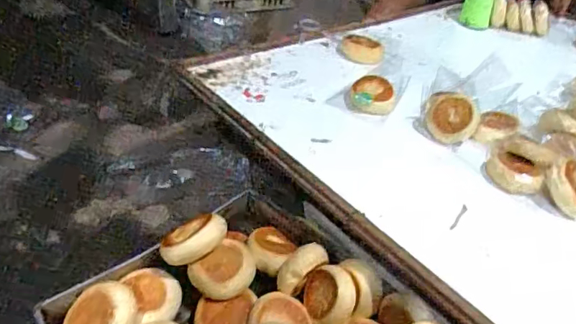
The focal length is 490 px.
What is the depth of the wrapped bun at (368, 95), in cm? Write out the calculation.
Edge pixels: (345, 96), (396, 96)
True size ≈ 10.1 cm
Size in pixels = 396 − 345 = 51 px
Depth = focal length × true size / size in pixels = 490 × 10.1 / 51 = 97.0 cm
